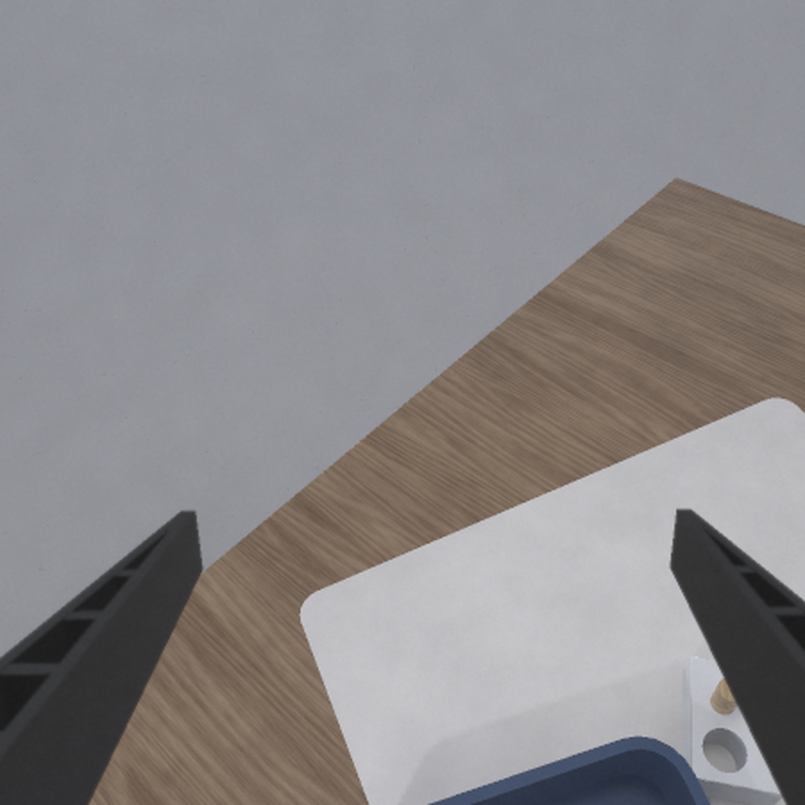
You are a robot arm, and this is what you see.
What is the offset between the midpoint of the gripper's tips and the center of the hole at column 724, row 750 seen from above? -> Roughly 16 centimeters.
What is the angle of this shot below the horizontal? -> Roughly 47 deg.
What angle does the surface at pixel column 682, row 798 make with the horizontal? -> Roughly 89 deg.
